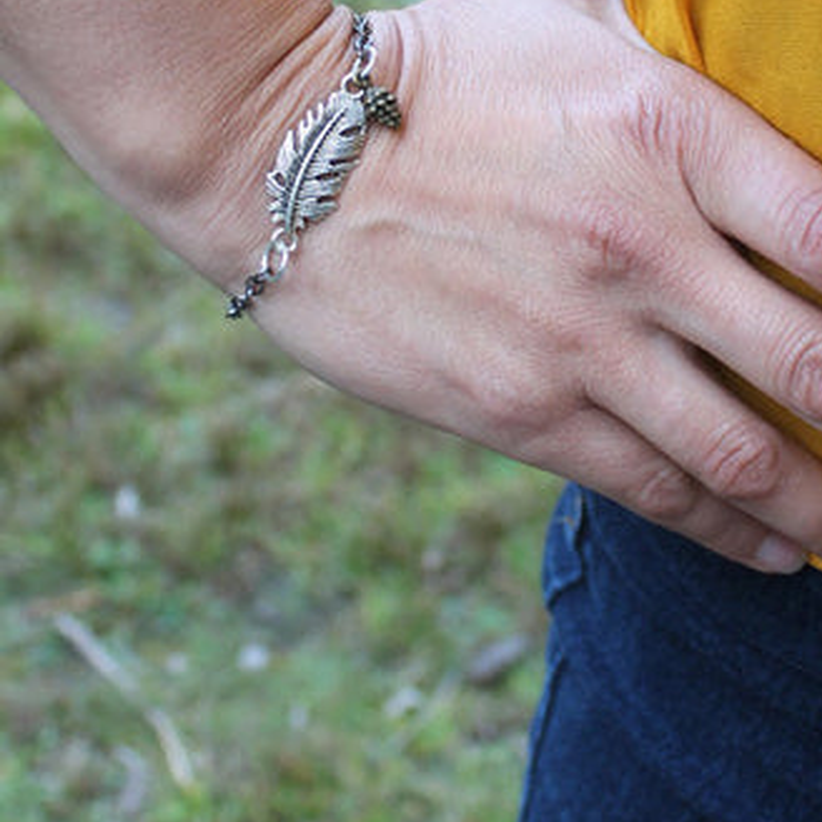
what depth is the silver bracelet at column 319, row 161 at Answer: About 431mm.
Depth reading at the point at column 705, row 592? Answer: About 454mm.
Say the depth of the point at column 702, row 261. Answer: About 420mm.
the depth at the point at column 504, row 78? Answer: About 431mm.
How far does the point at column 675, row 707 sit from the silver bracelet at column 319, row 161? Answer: About 120mm.
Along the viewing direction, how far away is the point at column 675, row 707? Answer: About 459mm.
